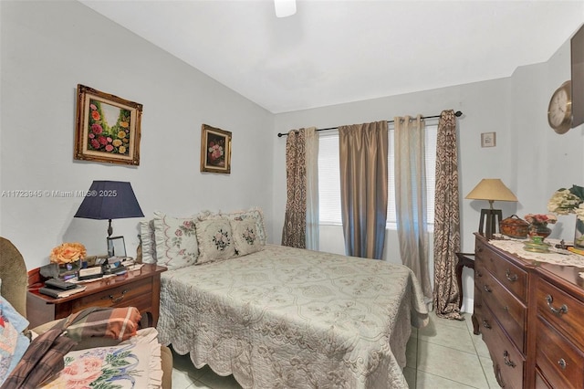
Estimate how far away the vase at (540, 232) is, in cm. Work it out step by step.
Endpoints: (529, 232), (551, 232)
Physical size ≈ 14.5 cm
Size in pixels = 551 - 529 = 22 px
Focal length ≈ 240 px
Depth = focal length · physical size / size in pixels = 240 · 14.5 / 22 = 158.2 cm
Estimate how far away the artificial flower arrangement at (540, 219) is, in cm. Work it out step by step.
Endpoints: (524, 218), (557, 220)
Physical size ≈ 21.8 cm
Size in pixels = √((557 - 524)² + (220 - 218)²) = 33 px
Depth = focal length · physical size / size in pixels = 240 · 21.8 / 33 = 158.5 cm
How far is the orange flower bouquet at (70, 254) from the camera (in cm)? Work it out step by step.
Endpoints: (49, 255), (86, 250)
Physical size ≈ 22.5 cm
Size in pixels = √((86 - 49)² + (255 - 250)²) = 37 px
Depth = focal length · physical size / size in pixels = 240 · 22.5 / 37 = 145.9 cm
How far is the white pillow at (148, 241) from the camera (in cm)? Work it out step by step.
Endpoints: (146, 219), (149, 263)
Physical size ≈ 37.0 cm
Size in pixels = √((149 - 146)² + (263 - 219)²) = 44 px
Depth = focal length · physical size / size in pixels = 240 · 37.0 / 44 = 201.8 cm
